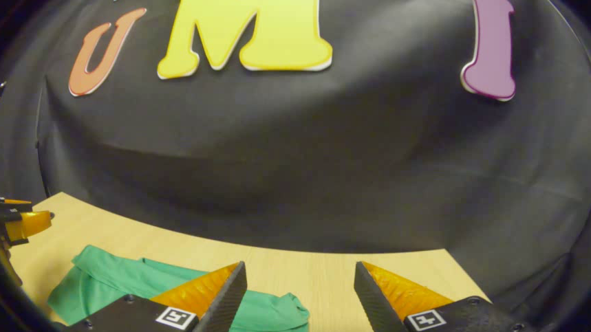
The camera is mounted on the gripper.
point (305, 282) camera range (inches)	12
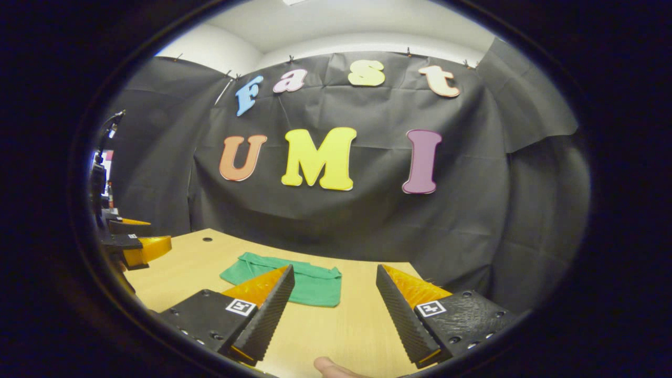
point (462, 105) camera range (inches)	21
